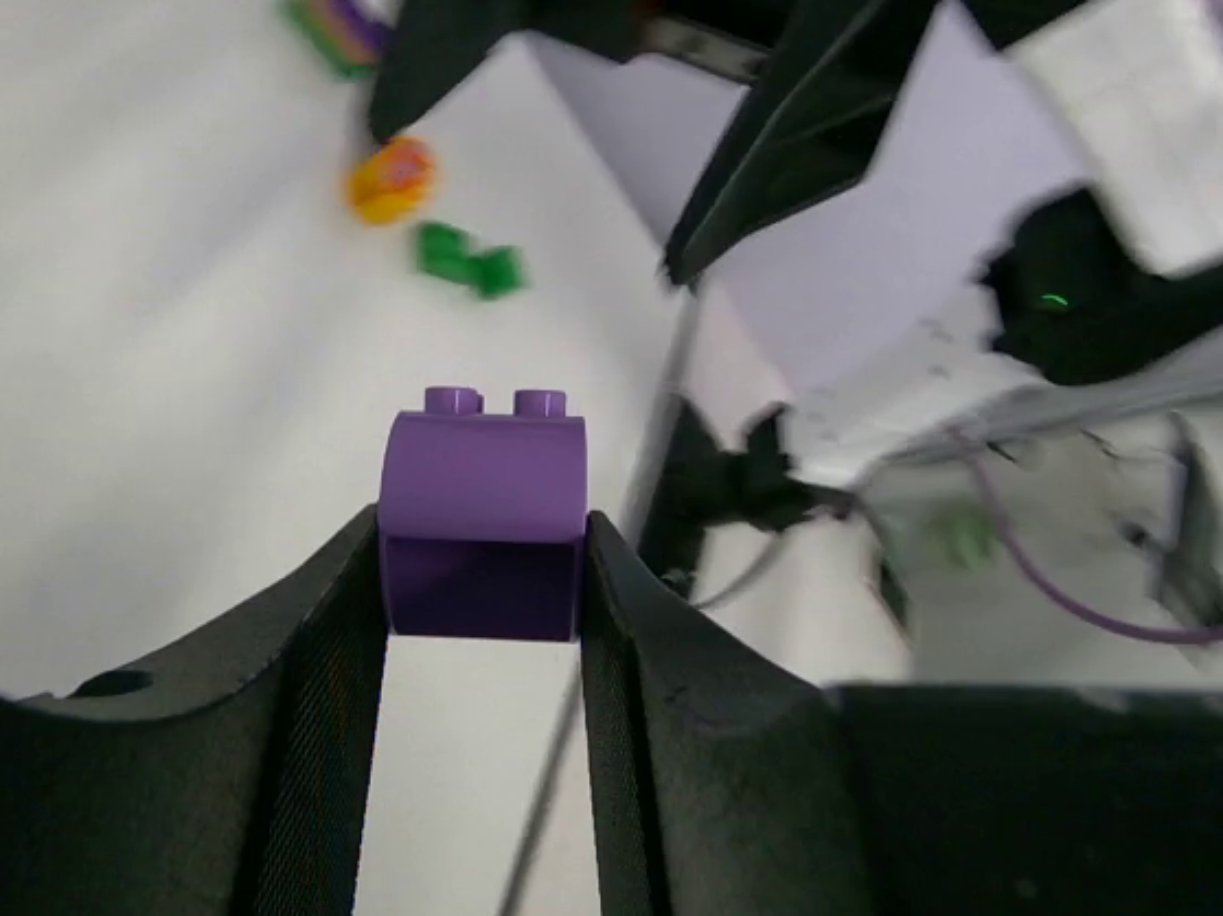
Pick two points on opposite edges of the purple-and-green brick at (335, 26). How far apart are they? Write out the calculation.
Physical size ≈ 4.2 cm
Edge pixels: (314, 47), (362, 2)
Apparent size = √((362 − 314)² + (47 − 2)²) = 66 px
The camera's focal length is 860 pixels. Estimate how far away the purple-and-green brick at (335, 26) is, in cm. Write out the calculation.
Distance from the camera = focal length × physical size / apparent size = 860 × 4.2 / 66 = 54.7 cm
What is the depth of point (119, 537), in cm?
37.9
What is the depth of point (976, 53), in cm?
69.3
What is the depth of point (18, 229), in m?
0.378
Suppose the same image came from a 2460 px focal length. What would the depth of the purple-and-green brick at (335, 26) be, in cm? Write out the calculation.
Distance from the camera = focal length × physical size / apparent size = 2460 × 4.2 / 66 = 156.5 cm
